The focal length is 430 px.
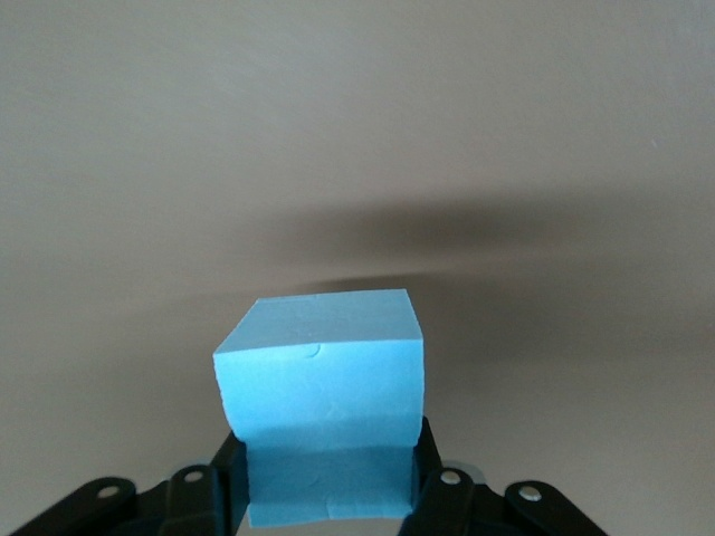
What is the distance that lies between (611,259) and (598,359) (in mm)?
59

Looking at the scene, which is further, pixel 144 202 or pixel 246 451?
pixel 144 202

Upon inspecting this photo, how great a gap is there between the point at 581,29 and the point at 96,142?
237 millimetres

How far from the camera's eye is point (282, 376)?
12.9cm

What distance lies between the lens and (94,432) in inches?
10.38

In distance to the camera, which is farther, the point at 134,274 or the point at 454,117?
the point at 134,274

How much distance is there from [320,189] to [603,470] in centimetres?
24.5

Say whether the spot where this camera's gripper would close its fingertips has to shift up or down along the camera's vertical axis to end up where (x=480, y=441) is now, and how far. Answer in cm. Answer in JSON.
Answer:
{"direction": "down", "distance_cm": 4.1}

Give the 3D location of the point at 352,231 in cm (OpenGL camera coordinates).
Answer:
(-0.4, 2.1, -22.6)

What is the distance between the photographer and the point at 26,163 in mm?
214

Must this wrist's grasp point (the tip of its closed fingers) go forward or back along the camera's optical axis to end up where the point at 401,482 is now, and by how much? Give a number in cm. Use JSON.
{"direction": "back", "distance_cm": 2.7}

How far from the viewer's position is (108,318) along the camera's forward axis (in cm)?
24.0

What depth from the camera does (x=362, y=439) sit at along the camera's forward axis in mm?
134

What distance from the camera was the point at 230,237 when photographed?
227mm

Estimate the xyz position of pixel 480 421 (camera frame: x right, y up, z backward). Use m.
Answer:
(0.072, -0.090, -0.260)

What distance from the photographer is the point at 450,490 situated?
0.11 meters

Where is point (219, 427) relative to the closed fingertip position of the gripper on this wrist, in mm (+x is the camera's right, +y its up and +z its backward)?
(-76, -32, -98)

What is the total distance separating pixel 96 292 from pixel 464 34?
0.23m

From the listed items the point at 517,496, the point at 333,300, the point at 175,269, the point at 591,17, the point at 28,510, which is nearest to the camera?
the point at 517,496

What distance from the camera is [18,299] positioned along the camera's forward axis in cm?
23.6

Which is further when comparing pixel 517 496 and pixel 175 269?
pixel 175 269

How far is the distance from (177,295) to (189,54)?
0.399 ft

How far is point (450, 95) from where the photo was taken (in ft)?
0.68

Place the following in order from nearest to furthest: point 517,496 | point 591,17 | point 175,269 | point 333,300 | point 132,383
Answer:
1. point 517,496
2. point 333,300
3. point 591,17
4. point 175,269
5. point 132,383

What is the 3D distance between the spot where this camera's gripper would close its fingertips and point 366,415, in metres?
0.04

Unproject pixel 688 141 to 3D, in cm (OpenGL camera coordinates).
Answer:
(16.3, 6.5, -21.3)

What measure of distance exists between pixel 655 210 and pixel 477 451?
6.69 inches
